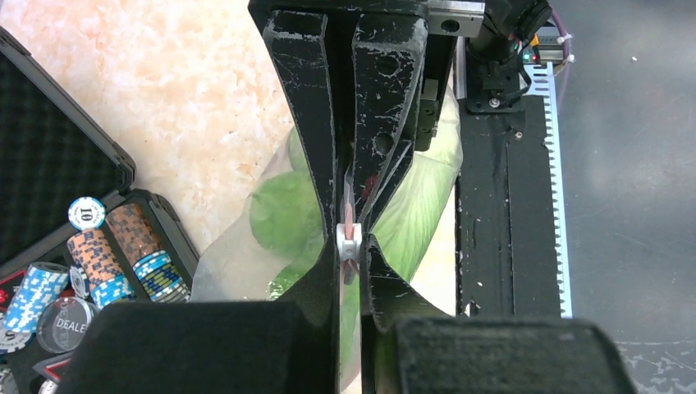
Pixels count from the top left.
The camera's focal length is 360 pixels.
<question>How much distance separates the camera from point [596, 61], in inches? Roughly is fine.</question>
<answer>Maybe 19 in.</answer>
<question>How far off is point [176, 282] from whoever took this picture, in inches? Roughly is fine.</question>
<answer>Maybe 15 in.</answer>
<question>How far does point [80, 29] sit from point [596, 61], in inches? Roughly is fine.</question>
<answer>30 in</answer>
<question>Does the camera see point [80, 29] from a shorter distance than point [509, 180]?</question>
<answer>No</answer>
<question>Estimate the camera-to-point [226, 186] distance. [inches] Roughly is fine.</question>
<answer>Somewhere near 19 in.</answer>
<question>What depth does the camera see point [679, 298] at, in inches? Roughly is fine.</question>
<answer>Its depth is about 16 in.</answer>
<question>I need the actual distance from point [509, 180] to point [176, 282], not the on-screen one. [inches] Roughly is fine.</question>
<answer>Roughly 16 in in a straight line.</answer>
